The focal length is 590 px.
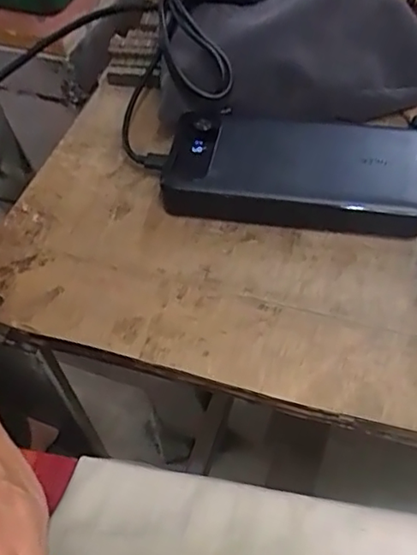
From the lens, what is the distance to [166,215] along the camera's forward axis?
1.208 ft

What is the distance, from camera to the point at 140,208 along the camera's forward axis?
0.37m

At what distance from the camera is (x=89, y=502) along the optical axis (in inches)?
11.61

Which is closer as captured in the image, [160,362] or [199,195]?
[160,362]

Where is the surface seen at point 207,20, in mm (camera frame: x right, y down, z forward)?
(0, -169, 402)

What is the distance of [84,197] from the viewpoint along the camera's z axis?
0.38m

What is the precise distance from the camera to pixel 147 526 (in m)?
0.28

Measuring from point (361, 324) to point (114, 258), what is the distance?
147mm

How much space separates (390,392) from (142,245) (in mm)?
166

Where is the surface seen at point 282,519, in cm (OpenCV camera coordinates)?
(3.6, 12.0, 28.2)

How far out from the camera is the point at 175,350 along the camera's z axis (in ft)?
1.01

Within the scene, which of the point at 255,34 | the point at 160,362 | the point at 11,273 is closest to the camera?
the point at 160,362

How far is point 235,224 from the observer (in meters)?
0.36

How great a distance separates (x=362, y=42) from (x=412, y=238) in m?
0.14

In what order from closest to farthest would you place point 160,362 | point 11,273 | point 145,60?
point 160,362 → point 11,273 → point 145,60

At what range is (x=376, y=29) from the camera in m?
0.40

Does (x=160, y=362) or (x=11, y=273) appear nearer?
(x=160, y=362)

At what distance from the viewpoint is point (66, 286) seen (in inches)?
13.40

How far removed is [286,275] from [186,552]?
157 millimetres

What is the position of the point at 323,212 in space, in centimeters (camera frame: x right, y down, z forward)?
(6.7, -3.7, 34.3)

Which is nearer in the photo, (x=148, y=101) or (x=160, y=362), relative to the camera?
(x=160, y=362)

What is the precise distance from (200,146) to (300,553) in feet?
0.78
